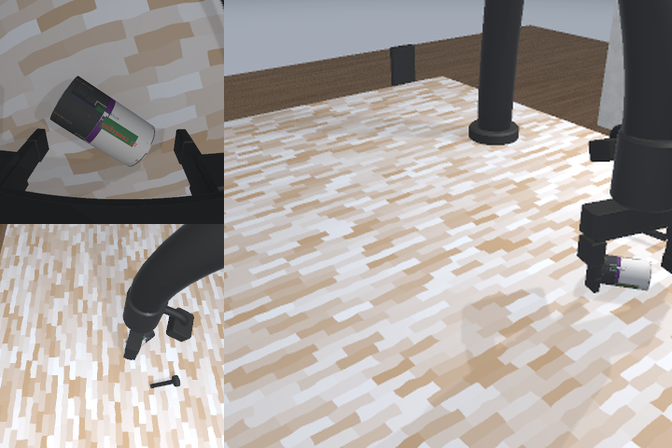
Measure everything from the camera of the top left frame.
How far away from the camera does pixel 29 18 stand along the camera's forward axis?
11.1 centimetres

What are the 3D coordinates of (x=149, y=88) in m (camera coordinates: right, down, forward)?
(0.026, -0.016, 0.126)

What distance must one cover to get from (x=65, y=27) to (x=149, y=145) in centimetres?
9.4

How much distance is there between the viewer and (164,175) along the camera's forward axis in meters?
0.156

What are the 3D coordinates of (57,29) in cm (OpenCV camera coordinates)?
(-3.8, -5.6, 11.3)

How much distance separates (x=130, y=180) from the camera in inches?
6.29

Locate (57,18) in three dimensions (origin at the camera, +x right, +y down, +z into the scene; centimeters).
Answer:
(-3.8, -6.3, 11.0)

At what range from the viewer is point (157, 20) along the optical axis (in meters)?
0.108

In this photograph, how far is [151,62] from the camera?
0.119 metres

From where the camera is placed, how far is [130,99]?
0.130 metres

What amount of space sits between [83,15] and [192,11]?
73mm

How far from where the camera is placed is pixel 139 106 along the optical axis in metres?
0.132

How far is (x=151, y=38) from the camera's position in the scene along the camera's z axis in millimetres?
113

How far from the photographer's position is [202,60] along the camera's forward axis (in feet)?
0.378
